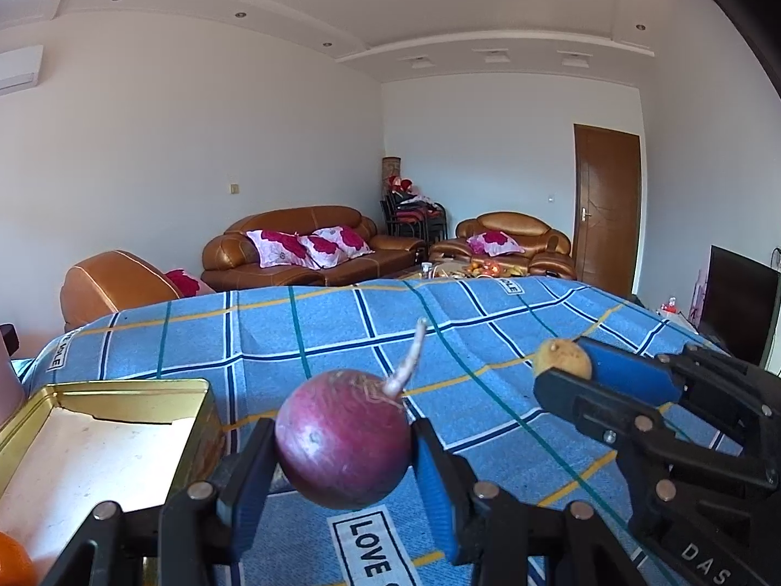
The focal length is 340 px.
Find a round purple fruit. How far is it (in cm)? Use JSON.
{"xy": [342, 441], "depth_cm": 9.3}
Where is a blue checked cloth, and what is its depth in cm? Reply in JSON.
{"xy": [462, 318], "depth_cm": 38.8}
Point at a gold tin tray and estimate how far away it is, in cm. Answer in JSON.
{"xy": [80, 400], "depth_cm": 23.9}
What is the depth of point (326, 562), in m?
0.152
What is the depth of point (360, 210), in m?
3.955
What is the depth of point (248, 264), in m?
2.357
